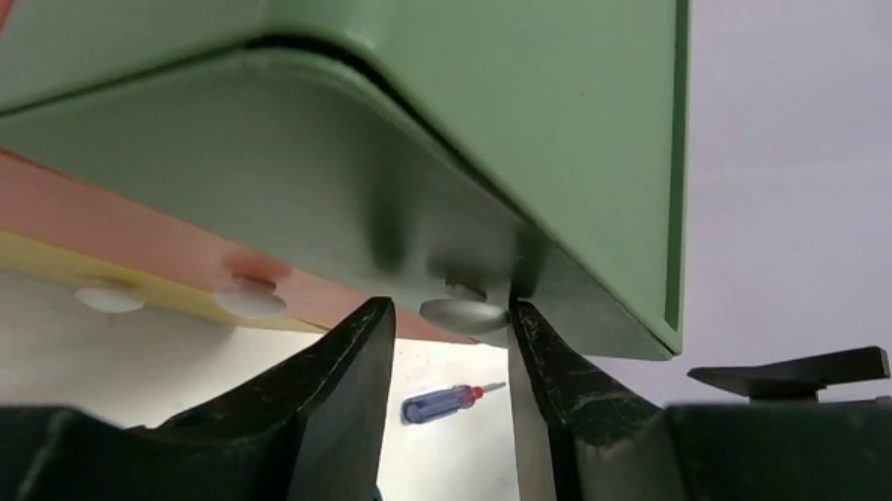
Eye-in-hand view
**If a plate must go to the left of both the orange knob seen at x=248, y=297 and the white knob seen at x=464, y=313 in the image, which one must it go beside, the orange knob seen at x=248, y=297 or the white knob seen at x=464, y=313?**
The orange knob

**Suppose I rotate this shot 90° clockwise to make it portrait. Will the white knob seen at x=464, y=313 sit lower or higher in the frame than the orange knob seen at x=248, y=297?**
Lower

